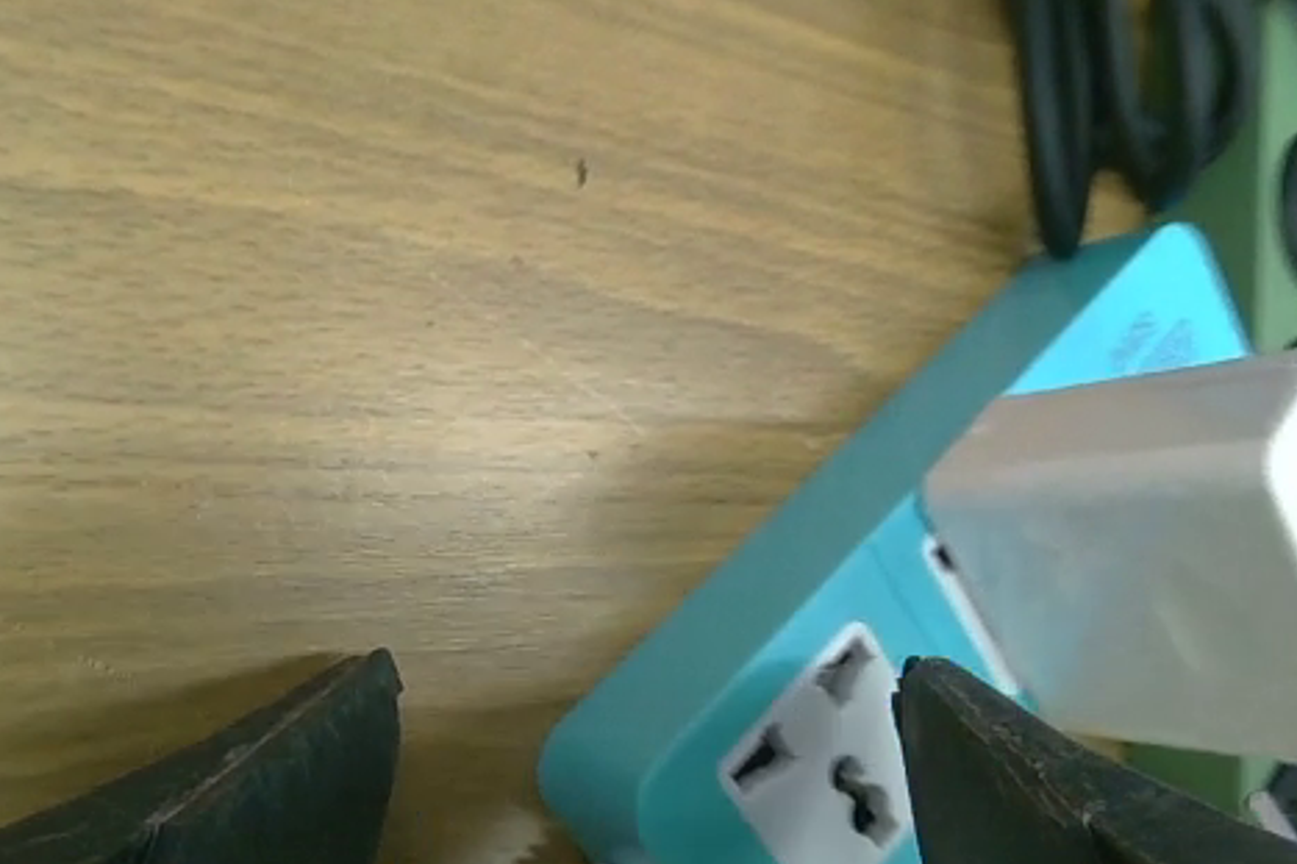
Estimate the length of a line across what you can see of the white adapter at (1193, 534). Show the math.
Real size ≈ 5.6 cm
Edge pixels: (1166, 373), (1230, 754)
Size in the image = √((1230 - 1166)² + (754 - 373)²) = 386 px
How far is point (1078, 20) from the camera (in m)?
0.200
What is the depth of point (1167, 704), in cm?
15.9
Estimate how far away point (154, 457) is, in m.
0.139
